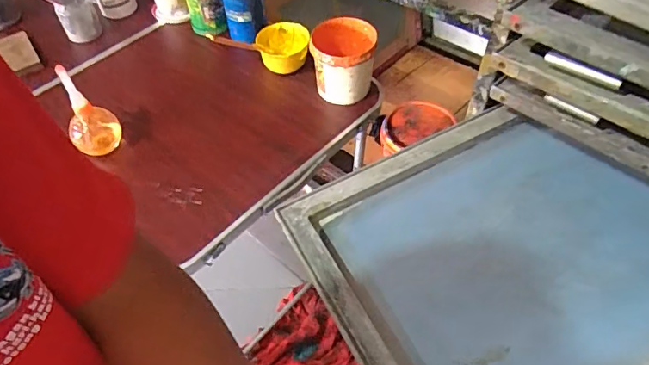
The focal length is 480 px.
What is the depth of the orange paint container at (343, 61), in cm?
95.7
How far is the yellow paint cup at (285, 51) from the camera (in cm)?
104.4
